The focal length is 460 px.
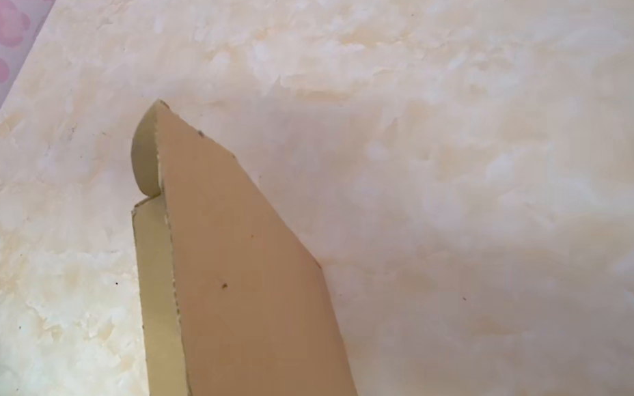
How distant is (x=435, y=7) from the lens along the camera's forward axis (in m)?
0.399

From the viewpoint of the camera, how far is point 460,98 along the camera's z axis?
1.188 ft

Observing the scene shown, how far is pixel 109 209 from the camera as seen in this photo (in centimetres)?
42.0

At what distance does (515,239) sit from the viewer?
31.4 centimetres

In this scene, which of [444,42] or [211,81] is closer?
[444,42]

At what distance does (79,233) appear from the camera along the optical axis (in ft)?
1.375

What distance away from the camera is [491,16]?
382 mm

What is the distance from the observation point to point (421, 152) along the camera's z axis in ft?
1.159

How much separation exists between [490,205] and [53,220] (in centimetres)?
39.5

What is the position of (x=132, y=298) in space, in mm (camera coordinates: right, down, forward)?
(-160, 82, 371)

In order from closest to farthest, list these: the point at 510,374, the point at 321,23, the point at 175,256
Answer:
the point at 175,256
the point at 510,374
the point at 321,23

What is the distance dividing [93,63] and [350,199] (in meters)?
0.364

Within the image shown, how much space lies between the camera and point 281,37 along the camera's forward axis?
43.8cm

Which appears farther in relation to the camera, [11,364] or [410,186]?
[11,364]

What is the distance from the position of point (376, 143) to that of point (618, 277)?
0.157m

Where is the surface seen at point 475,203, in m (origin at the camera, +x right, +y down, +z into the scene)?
(0.094, 0.005, 0.329)

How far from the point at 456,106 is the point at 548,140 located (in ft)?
0.191

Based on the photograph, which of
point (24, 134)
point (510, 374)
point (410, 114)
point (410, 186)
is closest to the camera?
point (510, 374)

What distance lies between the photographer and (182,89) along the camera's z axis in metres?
0.452

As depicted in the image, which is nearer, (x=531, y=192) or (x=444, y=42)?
(x=531, y=192)

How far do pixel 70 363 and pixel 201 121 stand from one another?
24.2cm

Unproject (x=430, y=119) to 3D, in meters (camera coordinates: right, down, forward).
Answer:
(0.074, -0.050, 0.362)

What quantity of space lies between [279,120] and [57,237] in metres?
0.252
